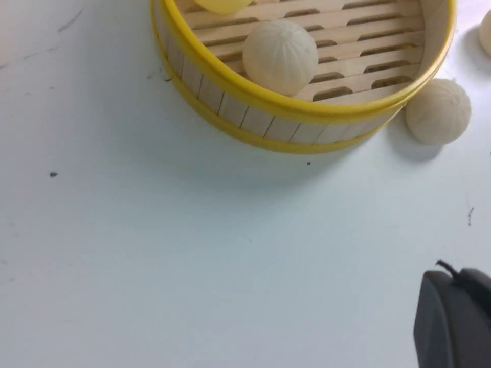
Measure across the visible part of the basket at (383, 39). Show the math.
True size ~ 18.6 cm
Edge pixels: (169, 76), (432, 76)
Size in pixels = 432 - 169 = 263 px
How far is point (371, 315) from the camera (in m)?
0.323
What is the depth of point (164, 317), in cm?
29.2
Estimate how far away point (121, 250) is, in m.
0.299
